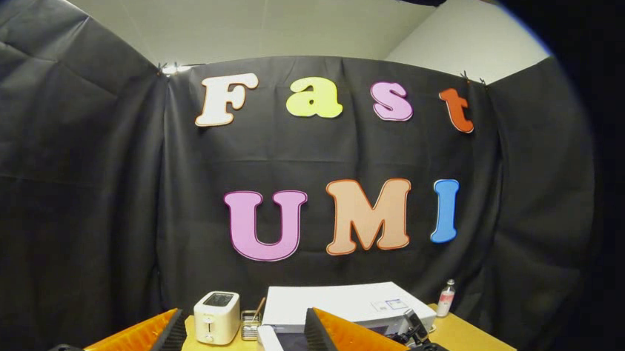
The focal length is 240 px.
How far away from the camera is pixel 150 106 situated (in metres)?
0.822

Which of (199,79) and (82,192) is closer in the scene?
(82,192)

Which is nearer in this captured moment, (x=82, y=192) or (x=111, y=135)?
(x=82, y=192)

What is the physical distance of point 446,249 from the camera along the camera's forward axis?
34.78 inches

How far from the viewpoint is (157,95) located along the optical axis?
87.7 cm

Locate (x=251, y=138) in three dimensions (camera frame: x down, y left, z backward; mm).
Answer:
(-175, 237, -924)

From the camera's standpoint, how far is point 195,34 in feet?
5.385

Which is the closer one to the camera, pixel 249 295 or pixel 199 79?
pixel 249 295

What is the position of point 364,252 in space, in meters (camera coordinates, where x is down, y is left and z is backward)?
(0.315, -0.209, -0.842)

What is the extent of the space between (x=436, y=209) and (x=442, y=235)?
128 millimetres

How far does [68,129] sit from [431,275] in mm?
1462

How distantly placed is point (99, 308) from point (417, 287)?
120.9cm

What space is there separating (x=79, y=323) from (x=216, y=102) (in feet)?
3.659

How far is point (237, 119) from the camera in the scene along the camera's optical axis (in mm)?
944

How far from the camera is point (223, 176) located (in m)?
0.878

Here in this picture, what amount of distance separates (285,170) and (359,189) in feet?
0.960

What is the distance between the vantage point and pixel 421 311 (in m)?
0.438

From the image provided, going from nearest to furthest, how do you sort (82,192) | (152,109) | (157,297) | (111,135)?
(82,192) < (111,135) < (157,297) < (152,109)

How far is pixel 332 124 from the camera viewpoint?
0.952 meters

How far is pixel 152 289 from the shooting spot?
2.180 feet

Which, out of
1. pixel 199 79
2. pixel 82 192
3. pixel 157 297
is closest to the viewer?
pixel 82 192

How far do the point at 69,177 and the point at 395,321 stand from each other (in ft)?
3.143

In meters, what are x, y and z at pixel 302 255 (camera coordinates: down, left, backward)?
(0.330, 0.028, -0.820)
